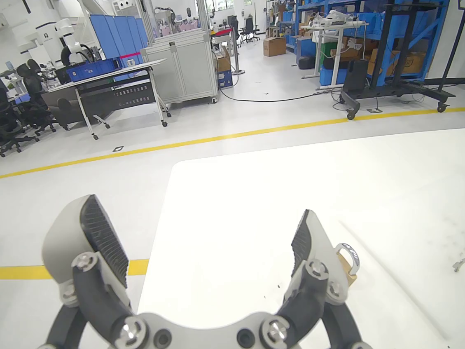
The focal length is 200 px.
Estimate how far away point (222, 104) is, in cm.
278.4
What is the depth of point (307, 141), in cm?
178.6
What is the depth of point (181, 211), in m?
0.405
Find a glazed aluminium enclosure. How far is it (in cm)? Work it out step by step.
Position in the image: (178, 67)
Opposite edges: (147, 46), (210, 39)
Span in pixels = √((210 - 147)² + (46 - 39)²) = 63 px
Physical span ≈ 83.7 cm
Distance = focal length · physical span / span in pixels = 200 · 83.7 / 63 = 265.7 cm
